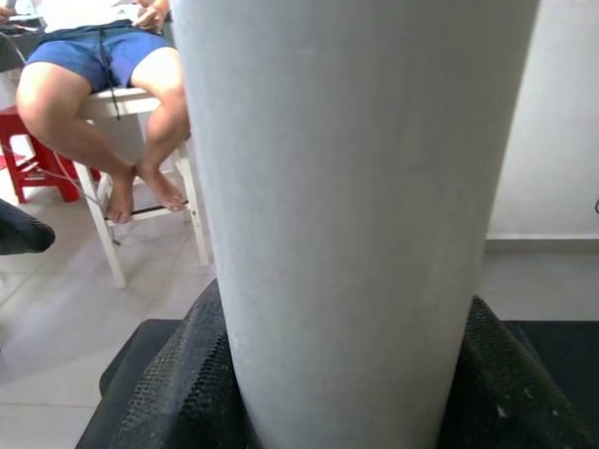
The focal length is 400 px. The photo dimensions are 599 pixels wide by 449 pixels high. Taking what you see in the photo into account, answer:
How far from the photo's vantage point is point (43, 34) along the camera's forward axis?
1.01m

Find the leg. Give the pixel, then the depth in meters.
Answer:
[351,206], 0.050 meters

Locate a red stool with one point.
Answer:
[29,147]

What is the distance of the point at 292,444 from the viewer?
6.1 cm

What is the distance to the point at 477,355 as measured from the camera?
0.06m

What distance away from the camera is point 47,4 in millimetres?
1006

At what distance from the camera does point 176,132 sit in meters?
1.07

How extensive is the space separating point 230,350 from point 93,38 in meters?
1.18

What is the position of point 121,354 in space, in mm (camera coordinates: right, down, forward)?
(-134, 98, 300)

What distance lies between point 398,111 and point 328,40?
11 millimetres

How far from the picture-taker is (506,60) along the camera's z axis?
0.04m

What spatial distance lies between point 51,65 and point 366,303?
3.647ft

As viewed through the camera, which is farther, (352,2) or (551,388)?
(551,388)

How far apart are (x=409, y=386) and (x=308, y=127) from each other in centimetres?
3.9

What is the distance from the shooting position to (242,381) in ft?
0.20

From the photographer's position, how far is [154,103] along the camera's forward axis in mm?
1029

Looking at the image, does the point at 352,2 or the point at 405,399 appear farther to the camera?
the point at 405,399

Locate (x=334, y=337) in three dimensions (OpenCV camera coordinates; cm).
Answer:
(0.5, 1.6, 5.5)

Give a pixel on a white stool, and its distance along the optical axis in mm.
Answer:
[133,104], 1025 mm
